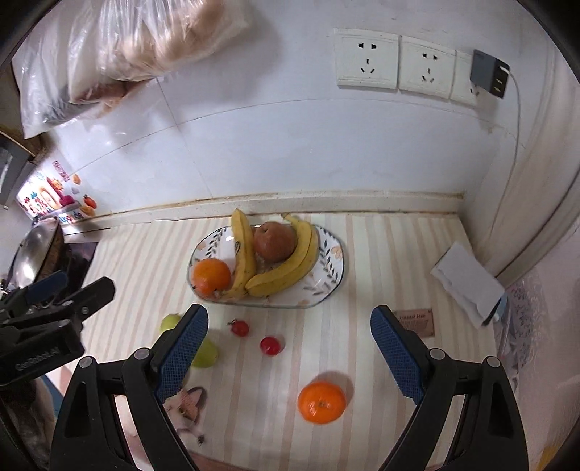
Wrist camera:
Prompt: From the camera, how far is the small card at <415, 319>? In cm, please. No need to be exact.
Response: 30 cm, roughly.

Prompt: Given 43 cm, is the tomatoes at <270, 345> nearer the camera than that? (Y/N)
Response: Y

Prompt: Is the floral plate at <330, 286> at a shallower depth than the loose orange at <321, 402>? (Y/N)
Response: N

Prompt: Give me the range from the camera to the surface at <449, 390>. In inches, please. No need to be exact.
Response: Maybe 2 in.

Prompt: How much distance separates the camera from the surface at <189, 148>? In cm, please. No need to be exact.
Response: Its depth is about 35 cm.

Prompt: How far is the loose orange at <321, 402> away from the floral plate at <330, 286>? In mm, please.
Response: Best guess: 176 mm.

